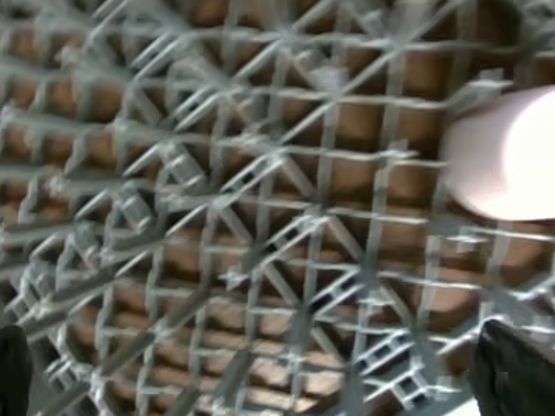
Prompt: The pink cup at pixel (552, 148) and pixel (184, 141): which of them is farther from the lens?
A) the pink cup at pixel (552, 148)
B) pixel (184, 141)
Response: B

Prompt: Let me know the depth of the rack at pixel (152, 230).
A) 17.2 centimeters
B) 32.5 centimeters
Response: B

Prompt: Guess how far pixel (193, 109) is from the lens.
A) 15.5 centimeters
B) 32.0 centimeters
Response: B

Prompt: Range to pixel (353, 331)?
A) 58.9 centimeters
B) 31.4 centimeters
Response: B

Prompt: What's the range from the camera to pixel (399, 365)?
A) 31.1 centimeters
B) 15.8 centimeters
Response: A

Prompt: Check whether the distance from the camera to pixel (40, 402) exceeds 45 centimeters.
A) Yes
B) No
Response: B

